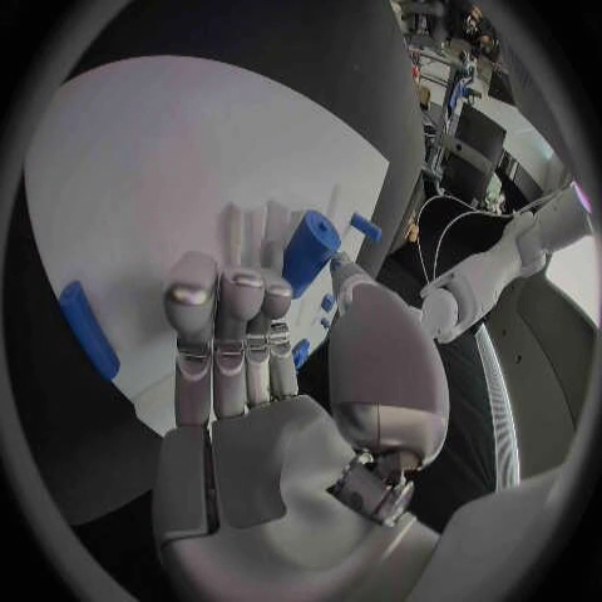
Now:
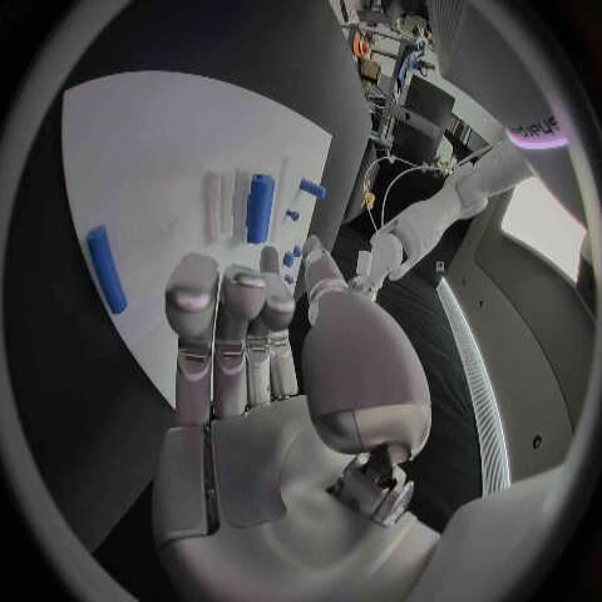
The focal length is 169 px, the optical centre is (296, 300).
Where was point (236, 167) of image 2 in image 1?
[269, 199]
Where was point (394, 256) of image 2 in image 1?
[447, 316]
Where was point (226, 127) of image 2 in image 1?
[255, 139]
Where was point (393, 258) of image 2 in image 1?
[445, 319]
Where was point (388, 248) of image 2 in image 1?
[440, 306]
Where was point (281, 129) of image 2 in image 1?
[333, 150]
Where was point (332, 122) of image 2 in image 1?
[390, 145]
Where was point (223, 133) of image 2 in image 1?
[251, 148]
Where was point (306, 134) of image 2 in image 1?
[363, 160]
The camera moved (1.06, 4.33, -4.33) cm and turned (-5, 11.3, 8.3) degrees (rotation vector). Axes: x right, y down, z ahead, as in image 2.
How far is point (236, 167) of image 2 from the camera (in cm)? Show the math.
In image 1: (269, 199)
Lens distortion: too large to triangulate
Depth ~ 14.5 cm
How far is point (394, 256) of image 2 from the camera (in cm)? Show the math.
In image 1: (447, 316)
Lens distortion: too large to triangulate
Depth ~ 31.5 cm
